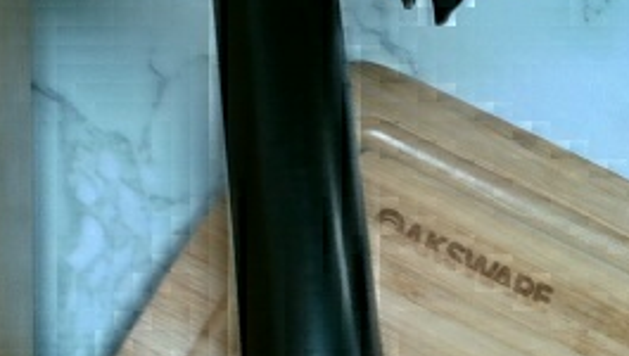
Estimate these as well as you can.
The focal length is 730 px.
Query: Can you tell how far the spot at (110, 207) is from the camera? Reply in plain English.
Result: The camera's distance to the spot at (110, 207) comes out to 0.191 m.
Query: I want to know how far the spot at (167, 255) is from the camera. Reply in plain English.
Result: The z-distance from the camera to the spot at (167, 255) is 0.191 m.
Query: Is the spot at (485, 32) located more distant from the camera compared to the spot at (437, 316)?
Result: Yes.
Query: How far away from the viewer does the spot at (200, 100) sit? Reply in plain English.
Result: Relative to the camera, the spot at (200, 100) sits at a depth of 0.200 m.
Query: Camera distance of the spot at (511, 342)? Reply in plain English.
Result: The spot at (511, 342) sits 0.187 m from the camera.
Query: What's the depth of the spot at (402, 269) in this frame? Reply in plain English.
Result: By my estimate, the spot at (402, 269) is 0.185 m from the camera.
